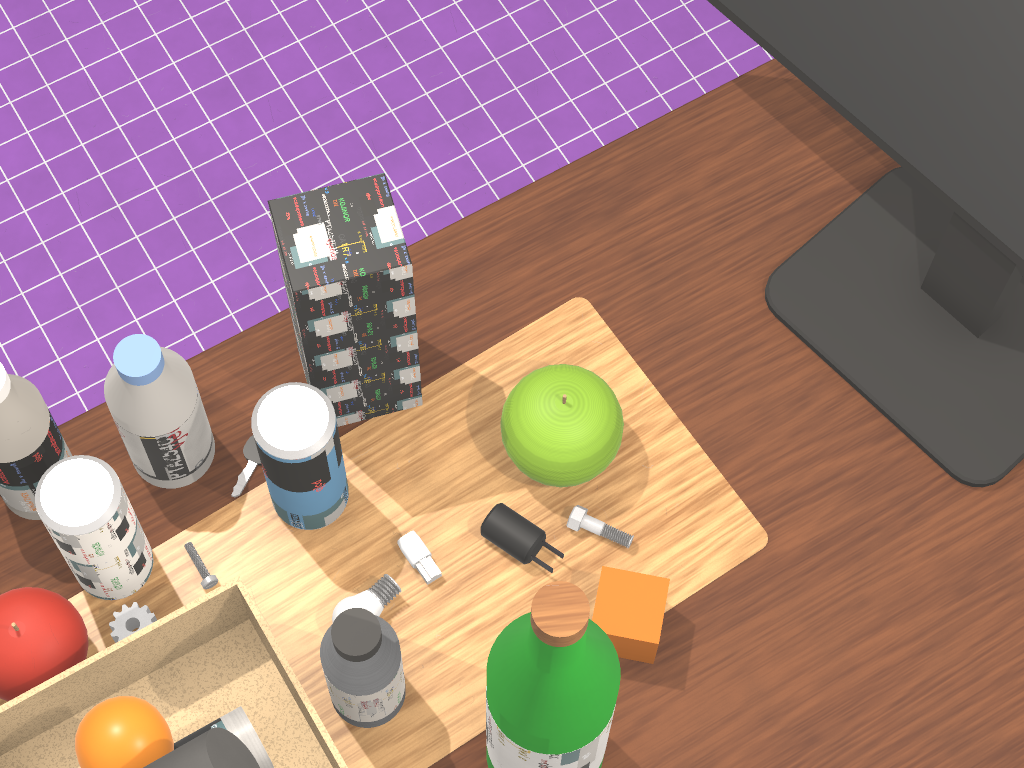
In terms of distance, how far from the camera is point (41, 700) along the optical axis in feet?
3.95

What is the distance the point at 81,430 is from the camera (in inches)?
53.04

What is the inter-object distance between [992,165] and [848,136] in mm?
262

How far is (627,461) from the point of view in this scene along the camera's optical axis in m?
1.34

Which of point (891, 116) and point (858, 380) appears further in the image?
point (858, 380)

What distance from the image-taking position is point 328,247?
1.17 m

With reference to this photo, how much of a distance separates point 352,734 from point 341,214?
34.2 centimetres

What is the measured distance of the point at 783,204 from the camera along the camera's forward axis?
1.43 metres

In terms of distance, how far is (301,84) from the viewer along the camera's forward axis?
2.54 metres

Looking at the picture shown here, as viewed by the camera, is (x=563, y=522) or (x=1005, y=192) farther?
(x=563, y=522)

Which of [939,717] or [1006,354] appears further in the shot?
[1006,354]

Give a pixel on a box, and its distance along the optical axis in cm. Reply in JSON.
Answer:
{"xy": [351, 296], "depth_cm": 118.1}

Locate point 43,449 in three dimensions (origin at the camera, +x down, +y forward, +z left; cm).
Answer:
(4.2, 123.8, 30.2)

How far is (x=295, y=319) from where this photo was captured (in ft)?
4.07

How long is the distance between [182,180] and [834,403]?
52.12 inches

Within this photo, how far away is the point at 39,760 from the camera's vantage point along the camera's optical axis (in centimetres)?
124.5

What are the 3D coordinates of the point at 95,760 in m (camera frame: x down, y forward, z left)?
(0.225, 1.151, 0.249)

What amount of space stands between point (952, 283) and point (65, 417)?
51.54 inches

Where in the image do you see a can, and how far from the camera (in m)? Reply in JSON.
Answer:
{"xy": [94, 526], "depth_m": 1.176}
